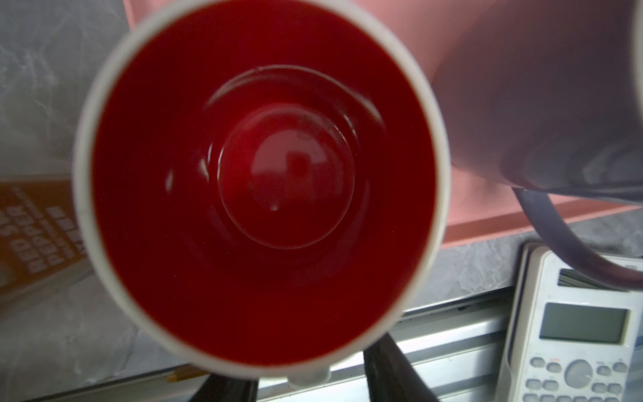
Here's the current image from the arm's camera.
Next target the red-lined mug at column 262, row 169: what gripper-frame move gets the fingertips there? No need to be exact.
left by 3 centimeters, up by 5 centimeters and forward by 5 centimeters

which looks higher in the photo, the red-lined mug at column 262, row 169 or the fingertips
the red-lined mug at column 262, row 169

